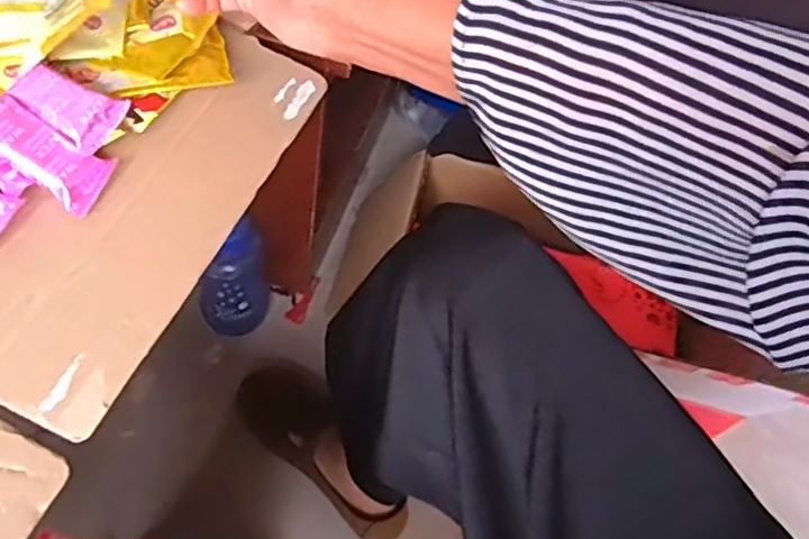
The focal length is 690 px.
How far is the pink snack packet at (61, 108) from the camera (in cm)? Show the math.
Endpoints: (10, 87), (115, 133)
True size ≈ 7.8 cm
Size in the image = sqrt((115 - 10)^2 + (133 - 87)^2) = 115 px
Depth = focal length * true size / size in the image = 690 * 7.8 / 115 = 46.8 cm
